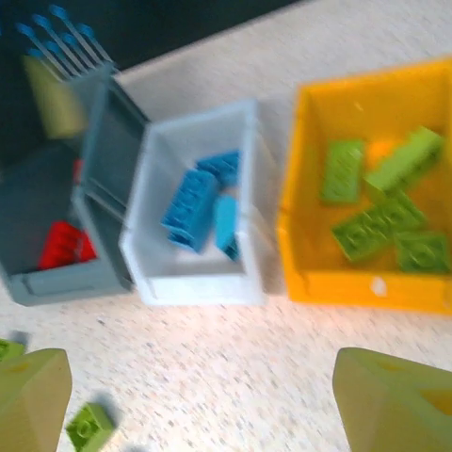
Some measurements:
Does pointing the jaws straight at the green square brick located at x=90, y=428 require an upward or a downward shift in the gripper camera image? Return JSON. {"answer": "down"}
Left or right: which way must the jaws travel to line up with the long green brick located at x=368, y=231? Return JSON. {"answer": "right"}
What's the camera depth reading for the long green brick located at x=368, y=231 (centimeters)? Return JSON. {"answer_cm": 29.1}
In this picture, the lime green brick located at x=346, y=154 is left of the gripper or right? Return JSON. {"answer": "right"}
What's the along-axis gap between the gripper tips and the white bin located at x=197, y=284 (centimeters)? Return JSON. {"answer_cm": 19.7}
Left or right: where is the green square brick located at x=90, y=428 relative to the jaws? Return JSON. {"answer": "left"}
